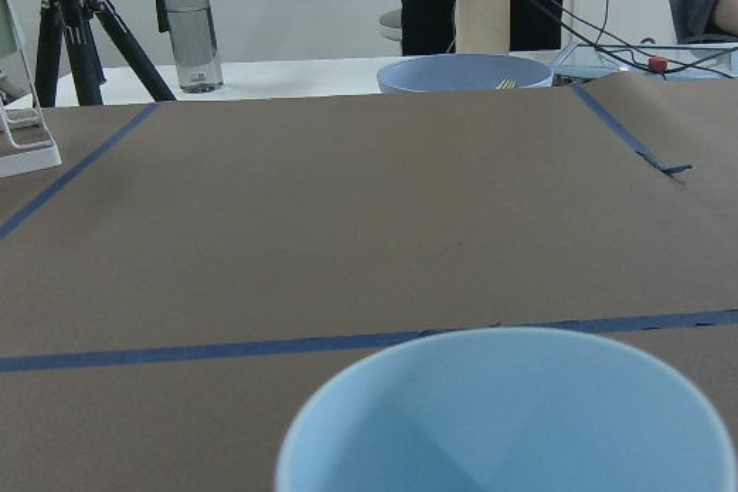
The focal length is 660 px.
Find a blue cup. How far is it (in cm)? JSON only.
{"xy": [489, 443], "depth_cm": 17.5}
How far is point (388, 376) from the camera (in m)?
0.165
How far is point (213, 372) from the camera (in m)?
0.262
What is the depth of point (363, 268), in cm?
33.4
